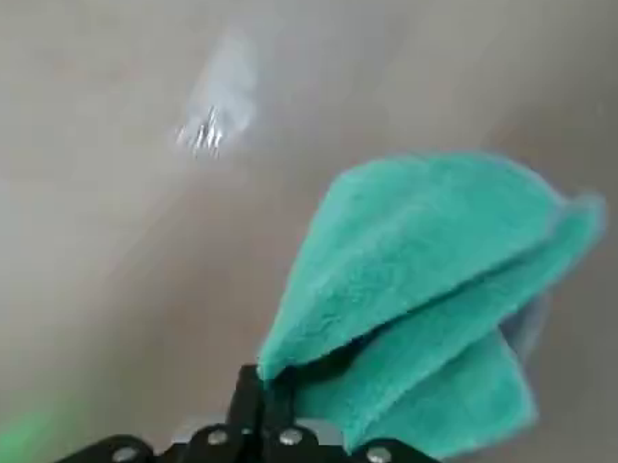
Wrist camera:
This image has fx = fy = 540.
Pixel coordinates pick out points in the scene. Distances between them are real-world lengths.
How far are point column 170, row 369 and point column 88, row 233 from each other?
0.131 meters
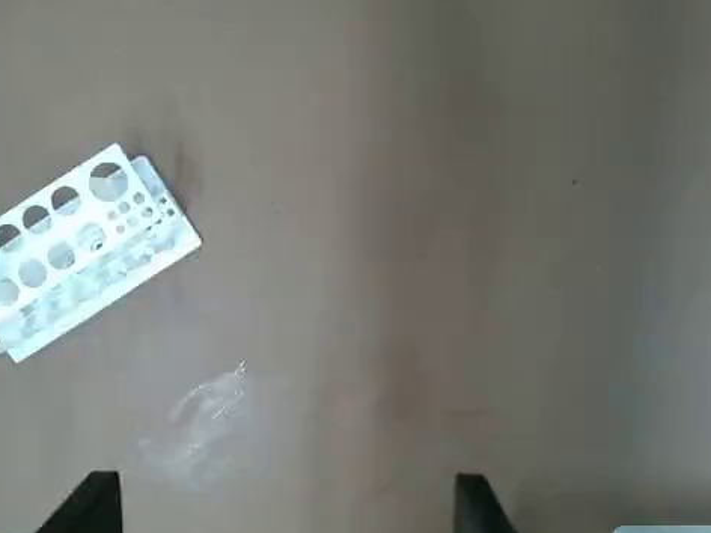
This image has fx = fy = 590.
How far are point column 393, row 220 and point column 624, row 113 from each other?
0.248 meters
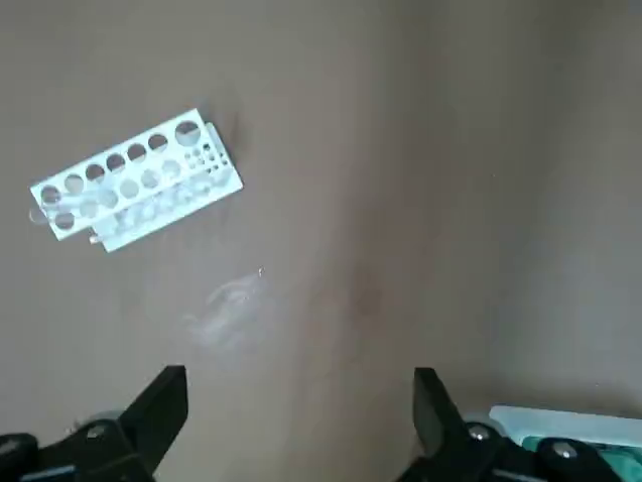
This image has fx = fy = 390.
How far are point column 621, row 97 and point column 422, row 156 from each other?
0.313 meters
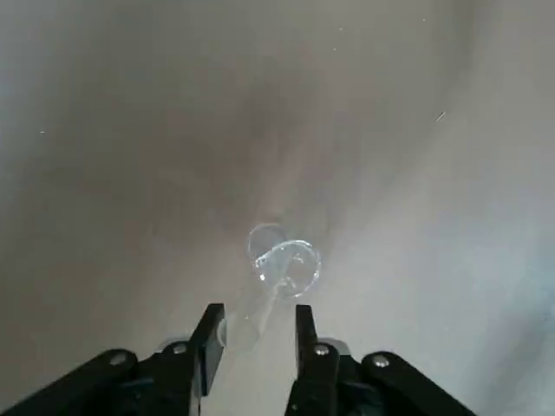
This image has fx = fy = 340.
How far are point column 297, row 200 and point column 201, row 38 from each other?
0.150 meters
